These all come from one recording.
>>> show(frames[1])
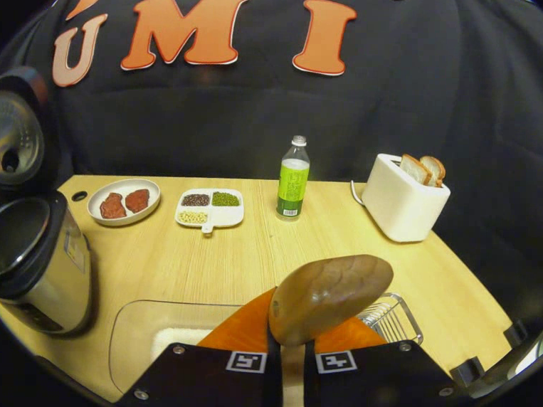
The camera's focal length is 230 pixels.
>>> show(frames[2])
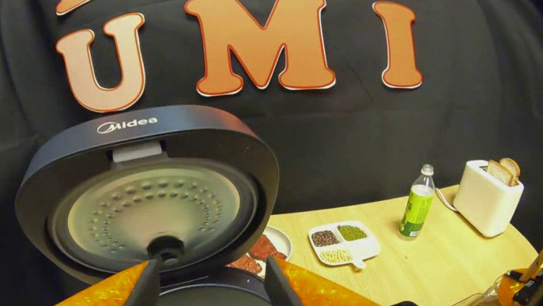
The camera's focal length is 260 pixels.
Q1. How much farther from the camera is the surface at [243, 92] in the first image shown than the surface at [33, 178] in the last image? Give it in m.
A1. 0.464 m

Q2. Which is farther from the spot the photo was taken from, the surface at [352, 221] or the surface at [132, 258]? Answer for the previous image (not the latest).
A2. the surface at [352, 221]

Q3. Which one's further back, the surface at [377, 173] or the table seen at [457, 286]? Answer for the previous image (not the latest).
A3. the surface at [377, 173]

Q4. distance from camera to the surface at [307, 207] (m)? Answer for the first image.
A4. approximately 0.579 m

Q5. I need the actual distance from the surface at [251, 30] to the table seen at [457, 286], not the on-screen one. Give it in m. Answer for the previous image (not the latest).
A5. approximately 0.872 m

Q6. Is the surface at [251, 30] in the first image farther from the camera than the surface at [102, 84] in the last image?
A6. no

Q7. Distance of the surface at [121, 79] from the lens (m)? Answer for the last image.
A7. approximately 0.578 m

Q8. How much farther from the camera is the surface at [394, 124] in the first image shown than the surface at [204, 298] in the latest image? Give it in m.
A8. 0.370 m

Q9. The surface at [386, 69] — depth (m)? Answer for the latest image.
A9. approximately 0.626 m

